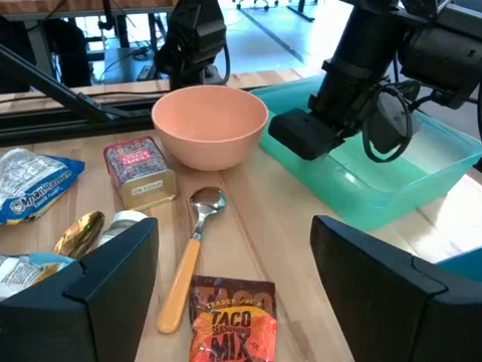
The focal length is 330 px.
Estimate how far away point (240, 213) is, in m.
0.39
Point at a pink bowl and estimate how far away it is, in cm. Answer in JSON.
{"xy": [209, 117], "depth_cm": 48.7}
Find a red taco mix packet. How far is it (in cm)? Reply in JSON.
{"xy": [231, 303], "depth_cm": 29.3}
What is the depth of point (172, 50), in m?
0.47
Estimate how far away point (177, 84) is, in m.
0.50
